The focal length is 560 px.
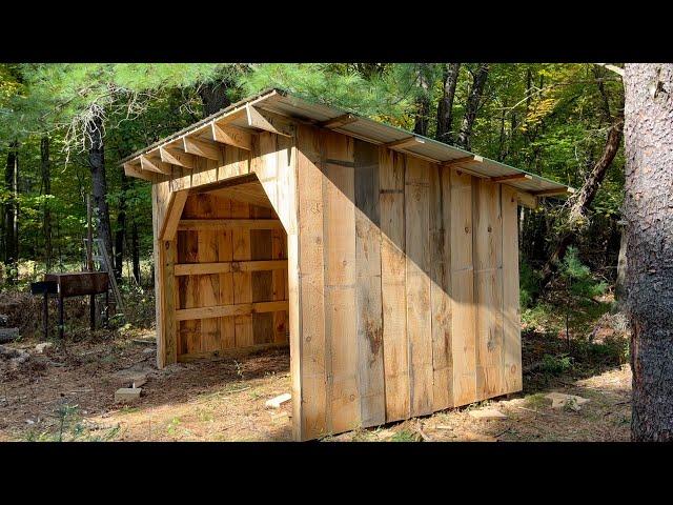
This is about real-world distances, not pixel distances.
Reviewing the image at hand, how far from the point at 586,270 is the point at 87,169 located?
41.1 feet

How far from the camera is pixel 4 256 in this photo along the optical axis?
15.7 meters

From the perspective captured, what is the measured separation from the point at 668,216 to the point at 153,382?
5529 millimetres

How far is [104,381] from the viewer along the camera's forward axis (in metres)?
6.69

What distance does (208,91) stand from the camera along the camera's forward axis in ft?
33.3

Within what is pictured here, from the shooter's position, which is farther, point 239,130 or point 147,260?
point 147,260

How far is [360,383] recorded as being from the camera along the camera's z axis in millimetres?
4684

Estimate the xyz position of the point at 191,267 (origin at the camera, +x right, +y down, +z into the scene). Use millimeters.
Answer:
(-1925, 203, 7418)

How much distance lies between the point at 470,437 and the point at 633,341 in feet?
5.45

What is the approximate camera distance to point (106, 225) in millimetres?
10852

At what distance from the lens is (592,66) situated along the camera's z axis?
10.2m

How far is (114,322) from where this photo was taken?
10.3 metres

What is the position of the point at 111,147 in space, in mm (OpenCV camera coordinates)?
(-5704, -2658, 14156)

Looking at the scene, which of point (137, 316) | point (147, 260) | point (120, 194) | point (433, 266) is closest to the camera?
point (433, 266)

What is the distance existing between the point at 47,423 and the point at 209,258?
3050 mm

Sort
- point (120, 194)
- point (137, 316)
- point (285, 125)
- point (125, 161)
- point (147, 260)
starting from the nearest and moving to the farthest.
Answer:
point (285, 125), point (125, 161), point (137, 316), point (120, 194), point (147, 260)

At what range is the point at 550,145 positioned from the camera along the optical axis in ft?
36.1

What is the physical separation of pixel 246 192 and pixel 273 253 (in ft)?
3.88

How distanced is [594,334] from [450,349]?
13.8 ft

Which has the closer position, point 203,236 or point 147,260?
point 203,236

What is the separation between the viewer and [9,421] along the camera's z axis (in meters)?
5.20

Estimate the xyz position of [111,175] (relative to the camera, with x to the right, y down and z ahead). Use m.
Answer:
(-6.03, -2.07, 14.95)

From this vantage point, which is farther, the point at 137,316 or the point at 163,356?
the point at 137,316
